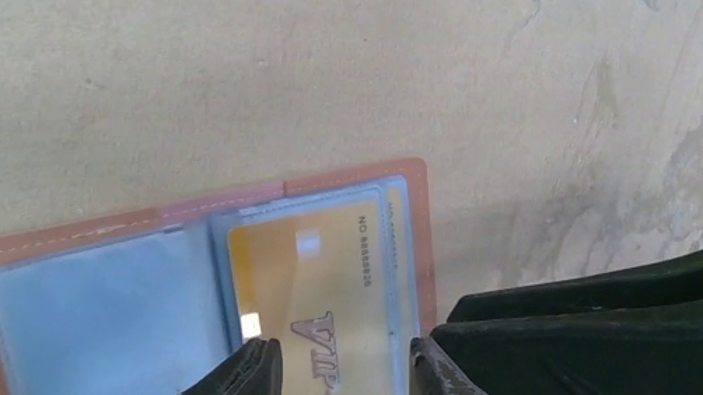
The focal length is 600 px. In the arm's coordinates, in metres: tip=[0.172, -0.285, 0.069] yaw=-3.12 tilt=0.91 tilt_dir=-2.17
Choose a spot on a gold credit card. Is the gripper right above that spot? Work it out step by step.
Gold credit card: pixel (310, 264)
Going straight down, the gripper lands at: (252, 311)
Error right in the picture ≈ 0.021 m
Error up in the picture ≈ 0.013 m
Picture right, in the arm's axes = (cos(yaw), sin(yaw)) = (cos(-3.12), sin(-3.12)) = (-1.000, -0.022)
Picture up, in the arm's axes = (-sin(yaw), cos(yaw)) = (0.022, -1.000)
Move = error right × picture right + error up × picture up = 0.021 × (-1.000, -0.022) + 0.013 × (0.022, -1.000) = (-0.021, -0.013) m
New position = tip + move = (0.172, -0.285) + (-0.021, -0.013) = (0.151, -0.298) m
Distance to move = √((-0.021)² + (-0.013)²) = 0.025 m
Lined up (within 0.02 m)? 0.025 ≥ 0.02, so no
